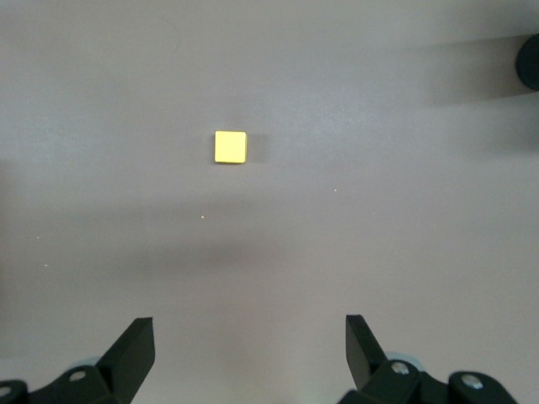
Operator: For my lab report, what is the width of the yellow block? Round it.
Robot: Around 2in.
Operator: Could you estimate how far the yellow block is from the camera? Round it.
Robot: Around 21in.
